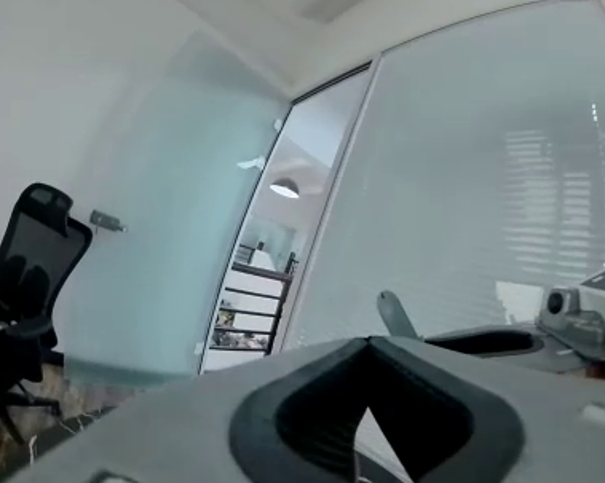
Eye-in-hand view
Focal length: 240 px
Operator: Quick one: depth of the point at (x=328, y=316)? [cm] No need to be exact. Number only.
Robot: 85
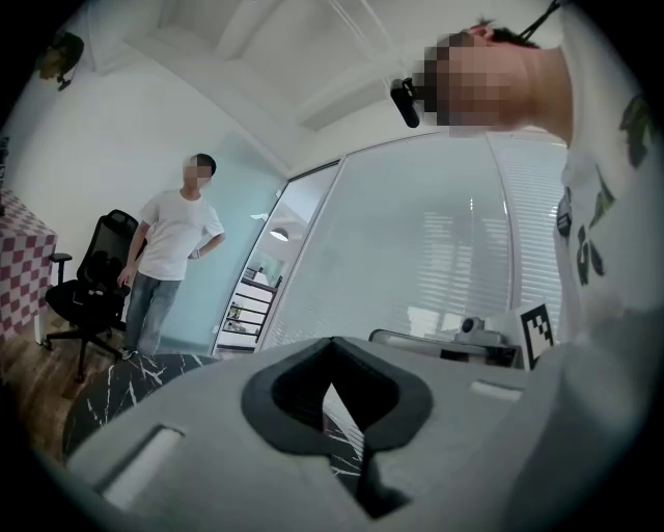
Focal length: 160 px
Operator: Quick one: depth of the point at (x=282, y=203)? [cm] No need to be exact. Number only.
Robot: 224
